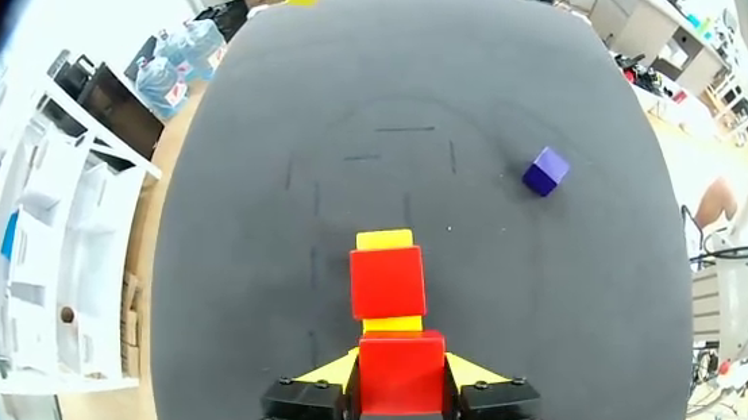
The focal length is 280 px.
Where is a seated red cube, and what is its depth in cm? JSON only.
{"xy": [388, 282], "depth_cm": 11.8}
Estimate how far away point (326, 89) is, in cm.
29.0
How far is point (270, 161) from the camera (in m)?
0.267
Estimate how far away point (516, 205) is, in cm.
25.0
